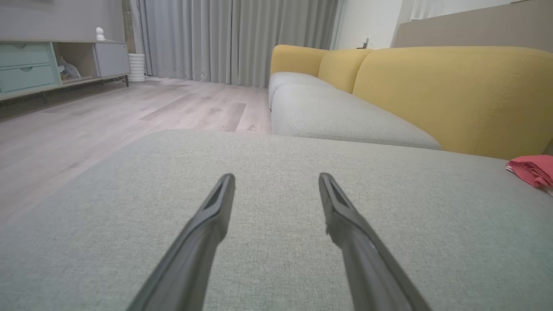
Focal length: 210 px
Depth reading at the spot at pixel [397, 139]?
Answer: 68.3cm.
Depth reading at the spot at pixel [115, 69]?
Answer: 224.7cm.
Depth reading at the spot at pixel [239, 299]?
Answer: 16.2cm.
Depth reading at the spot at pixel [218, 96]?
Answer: 254.6cm.
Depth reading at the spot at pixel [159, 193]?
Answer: 25.3cm.
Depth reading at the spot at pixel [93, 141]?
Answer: 115.4cm.
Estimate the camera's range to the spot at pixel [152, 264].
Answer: 17.7cm.
